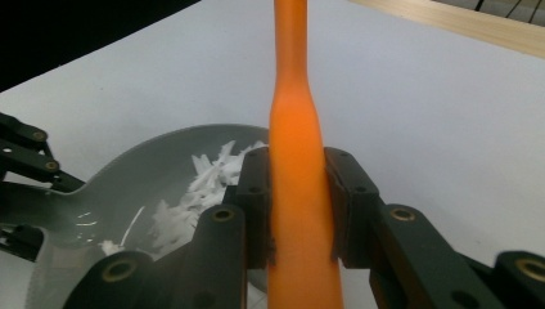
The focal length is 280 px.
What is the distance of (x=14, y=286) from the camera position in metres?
0.182

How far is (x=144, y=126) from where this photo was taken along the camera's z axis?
0.864 ft

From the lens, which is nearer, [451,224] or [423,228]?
[423,228]

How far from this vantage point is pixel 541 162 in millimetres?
190

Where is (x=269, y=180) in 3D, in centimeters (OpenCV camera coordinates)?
(-0.1, 0.9, 9.3)

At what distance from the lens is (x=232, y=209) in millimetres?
74

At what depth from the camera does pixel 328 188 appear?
0.095 meters

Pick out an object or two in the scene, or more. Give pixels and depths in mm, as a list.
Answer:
- orange handle (296, 160): 104 mm
- pan (148, 168): 200 mm

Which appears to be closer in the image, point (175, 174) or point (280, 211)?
point (280, 211)

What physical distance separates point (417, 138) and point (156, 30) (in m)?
0.360

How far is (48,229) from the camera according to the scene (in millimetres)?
171

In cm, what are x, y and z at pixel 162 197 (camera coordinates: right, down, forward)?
(-7.8, 3.1, 20.1)

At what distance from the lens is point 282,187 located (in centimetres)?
9.5

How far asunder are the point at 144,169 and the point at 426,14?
0.389m

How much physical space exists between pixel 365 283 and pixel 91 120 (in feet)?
0.938

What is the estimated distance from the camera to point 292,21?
0.448 ft

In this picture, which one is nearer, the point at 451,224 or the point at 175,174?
the point at 451,224

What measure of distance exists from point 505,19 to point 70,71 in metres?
0.539
